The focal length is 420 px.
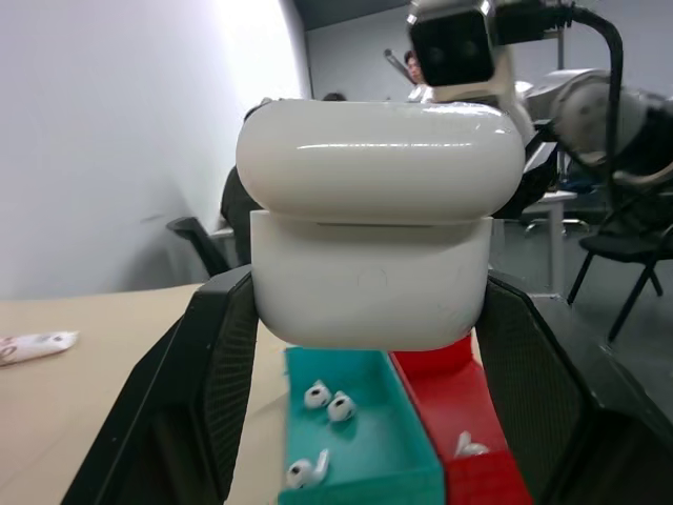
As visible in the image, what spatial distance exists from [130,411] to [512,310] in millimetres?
68

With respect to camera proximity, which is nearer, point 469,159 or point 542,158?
point 469,159

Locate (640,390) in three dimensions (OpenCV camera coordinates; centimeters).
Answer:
(4.6, 2.0, 6.0)

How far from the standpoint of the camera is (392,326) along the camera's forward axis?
0.288 feet

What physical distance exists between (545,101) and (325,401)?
0.287m

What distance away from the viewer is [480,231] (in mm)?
86

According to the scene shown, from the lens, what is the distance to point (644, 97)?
26.8 centimetres

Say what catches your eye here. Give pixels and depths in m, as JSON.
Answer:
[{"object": "case", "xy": [373, 242], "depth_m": 0.086}]

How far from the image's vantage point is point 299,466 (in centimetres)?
24.9

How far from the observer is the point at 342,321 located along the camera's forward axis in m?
0.088

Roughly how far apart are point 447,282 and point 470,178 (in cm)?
2.2

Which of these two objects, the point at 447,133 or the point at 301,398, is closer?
the point at 447,133

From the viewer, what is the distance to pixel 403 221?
81 mm

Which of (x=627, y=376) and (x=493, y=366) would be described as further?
(x=493, y=366)

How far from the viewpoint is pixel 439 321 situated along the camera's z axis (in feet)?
0.285

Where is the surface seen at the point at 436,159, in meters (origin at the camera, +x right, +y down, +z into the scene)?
(0.018, -0.017, 0.074)

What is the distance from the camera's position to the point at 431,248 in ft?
0.278
